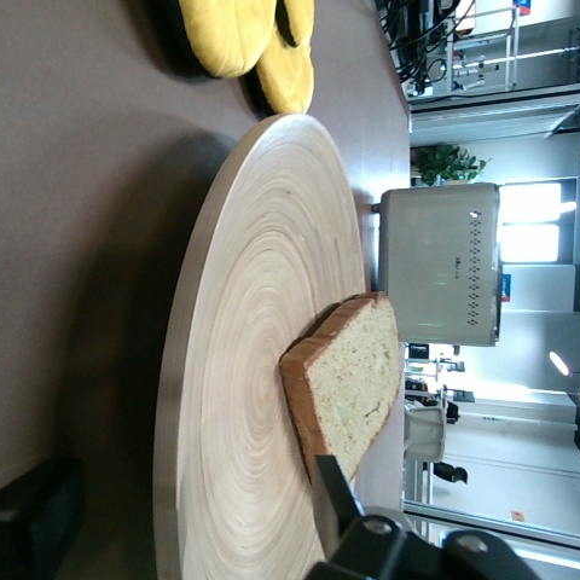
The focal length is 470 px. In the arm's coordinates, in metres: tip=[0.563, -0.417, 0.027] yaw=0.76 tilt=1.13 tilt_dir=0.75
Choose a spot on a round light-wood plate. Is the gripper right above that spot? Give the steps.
Round light-wood plate: at (274, 250)
Spot straight below the gripper: (184, 469)
Error right in the image ≈ 0.120 m
Error up in the image ≈ 0.077 m
Image right, in the arm's axes = (cos(yaw), sin(yaw)) = (cos(0.76), sin(0.76)) = (0.725, 0.689)
Image up, in the arm's axes = (-sin(yaw), cos(yaw)) = (-0.689, 0.725)
Move = error right × image right + error up × image up = 0.120 × (0.725, 0.689) + 0.077 × (-0.689, 0.725) = (0.034, 0.139) m
New position = tip + move = (0.563, -0.417) + (0.034, 0.139) = (0.597, -0.278) m
Distance to move = √(0.034² + 0.139²) = 0.143 m
Lined up (within 0.02 m)? 0.143 ≥ 0.02, so no
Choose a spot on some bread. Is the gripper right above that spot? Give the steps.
Bread: at (341, 373)
Spot straight below the gripper: (184, 469)
Error right in the image ≈ 0.186 m
Error up in the image ≈ -0.009 m, after correcting for the viewing angle (in raw pixels, the point is above the landing spot)
Image right, in the arm's axes = (cos(yaw), sin(yaw)) = (cos(0.76), sin(0.76)) = (0.725, 0.689)
Image up, in the arm's axes = (-sin(yaw), cos(yaw)) = (-0.689, 0.725)
Move = error right × image right + error up × image up = 0.186 × (0.725, 0.689) + (-0.009) × (-0.689, 0.725) = (0.141, 0.122) m
New position = tip + move = (0.563, -0.417) + (0.141, 0.122) = (0.704, -0.295) m
Distance to move = √(0.141² + 0.122²) = 0.186 m
Lined up (within 0.02 m)? 0.186 ≥ 0.02, so no
